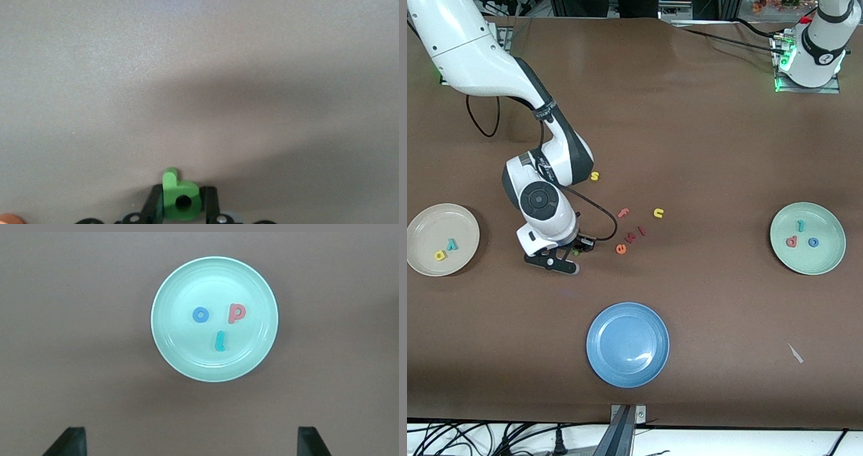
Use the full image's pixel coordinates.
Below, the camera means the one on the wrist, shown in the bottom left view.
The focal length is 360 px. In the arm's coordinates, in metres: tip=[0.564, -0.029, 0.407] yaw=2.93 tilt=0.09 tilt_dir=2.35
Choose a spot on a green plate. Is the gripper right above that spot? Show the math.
Green plate: at (175, 350)
Spot straight below the gripper: (190, 304)
Offset right in the image ≈ -0.027 m
Offset up in the image ≈ -0.071 m
Image right, in the arm's axes = (cos(yaw), sin(yaw)) = (cos(2.93), sin(2.93)) = (-0.978, 0.210)
Image up, in the arm's axes = (-sin(yaw), cos(yaw)) = (-0.210, -0.978)
Move = offset right * image right + offset up * image up = -0.027 * (-0.978, 0.210) + (-0.071) * (-0.210, -0.978) = (0.041, 0.064) m
New position = tip + move = (0.564, -0.029) + (0.041, 0.064) = (0.605, 0.035) m
Distance to move = sqrt(0.041^2 + 0.064^2) = 0.076 m
Lined up (within 0.02 m)? 0.076 >= 0.02, so no
